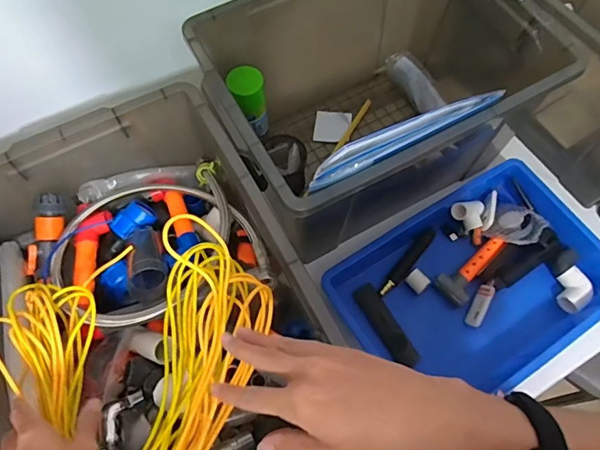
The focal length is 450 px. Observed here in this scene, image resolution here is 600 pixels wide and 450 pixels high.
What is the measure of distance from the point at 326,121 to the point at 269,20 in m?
0.263

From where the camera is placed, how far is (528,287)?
30.69 inches

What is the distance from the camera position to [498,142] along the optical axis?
0.899m

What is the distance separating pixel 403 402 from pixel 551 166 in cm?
75.5

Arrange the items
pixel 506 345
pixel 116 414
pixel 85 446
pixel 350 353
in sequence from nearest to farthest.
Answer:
pixel 350 353, pixel 85 446, pixel 116 414, pixel 506 345

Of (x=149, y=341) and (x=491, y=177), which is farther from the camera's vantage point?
(x=491, y=177)

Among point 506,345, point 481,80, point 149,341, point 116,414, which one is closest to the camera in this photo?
point 116,414

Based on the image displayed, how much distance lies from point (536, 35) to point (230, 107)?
0.469 m

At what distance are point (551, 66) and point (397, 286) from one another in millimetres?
425

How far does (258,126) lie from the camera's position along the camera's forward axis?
31.94 inches

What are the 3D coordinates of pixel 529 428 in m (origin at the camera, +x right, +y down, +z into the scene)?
(0.153, 0.135, 0.305)

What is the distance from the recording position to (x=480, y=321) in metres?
0.758

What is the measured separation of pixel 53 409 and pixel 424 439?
0.357m

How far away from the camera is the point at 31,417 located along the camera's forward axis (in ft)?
1.336

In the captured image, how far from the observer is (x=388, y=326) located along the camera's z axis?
0.763 m

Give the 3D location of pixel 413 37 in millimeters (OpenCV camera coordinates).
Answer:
(235, -388, 905)

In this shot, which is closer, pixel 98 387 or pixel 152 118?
pixel 98 387

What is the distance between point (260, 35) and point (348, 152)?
317mm

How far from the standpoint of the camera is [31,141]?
1.886 ft

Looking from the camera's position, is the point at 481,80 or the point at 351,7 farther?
the point at 481,80

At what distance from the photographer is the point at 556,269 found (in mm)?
787

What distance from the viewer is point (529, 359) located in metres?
0.760

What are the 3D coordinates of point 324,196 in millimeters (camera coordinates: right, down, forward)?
(31, -36, 544)
